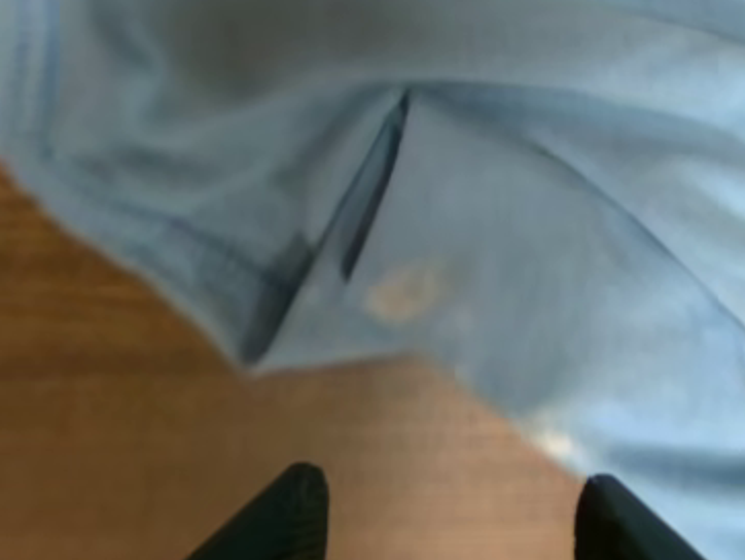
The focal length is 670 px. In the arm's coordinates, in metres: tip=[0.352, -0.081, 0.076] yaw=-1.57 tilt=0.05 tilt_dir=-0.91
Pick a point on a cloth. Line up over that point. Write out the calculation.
Cloth: pixel (649, 149)
Spot straight below the gripper: (441, 263)
Gap right in the picture ≈ 0.049 m
Gap up in the picture ≈ 0.030 m
Picture right, in the arm's axes = (cos(yaw), sin(yaw)) = (cos(-1.57), sin(-1.57)) = (0.001, -1.000)
Picture up, in the arm's axes = (-sin(yaw), cos(yaw)) = (1.000, 0.001)
Move = gap right × picture right + gap up × picture up = 0.049 × (0.001, -1.000) + 0.030 × (1.000, 0.001) = (0.030, -0.049) m
New position = tip + move = (0.352, -0.081) + (0.030, -0.049) = (0.382, -0.130) m
Distance to move = √(0.030² + (-0.049)²) = 0.057 m
Lined up before moving (within 0.02 m)? 0.057 ≥ 0.02, so no
